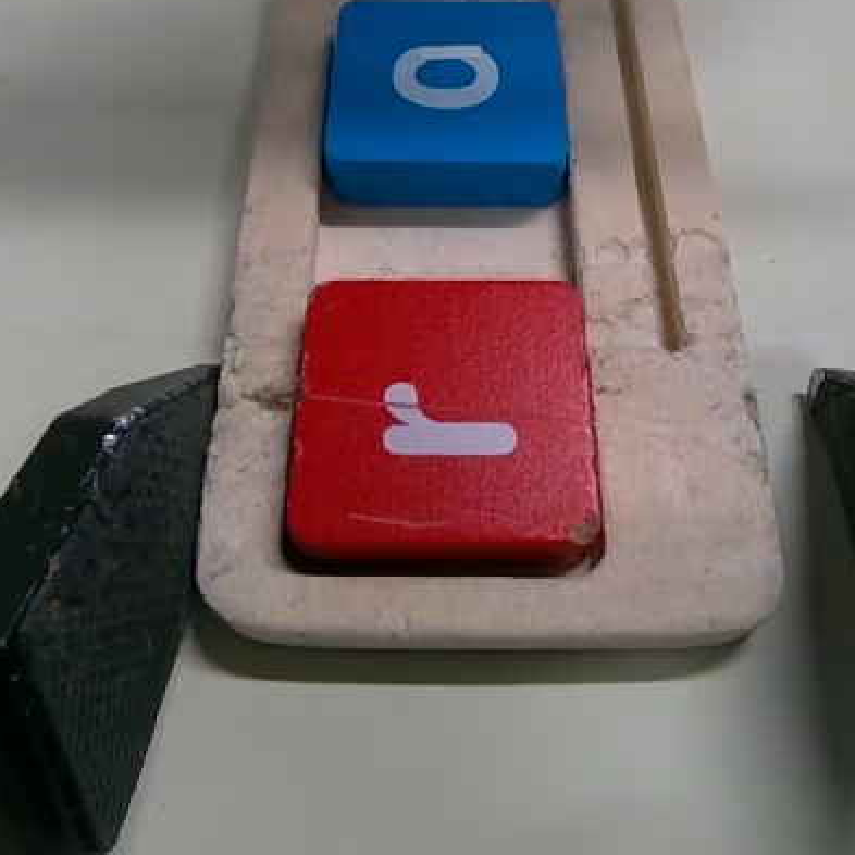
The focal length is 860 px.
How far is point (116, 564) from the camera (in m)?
0.071
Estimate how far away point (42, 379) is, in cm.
11.2
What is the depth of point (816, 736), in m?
0.091
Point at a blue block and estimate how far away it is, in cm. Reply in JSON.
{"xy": [447, 88], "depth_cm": 11.8}
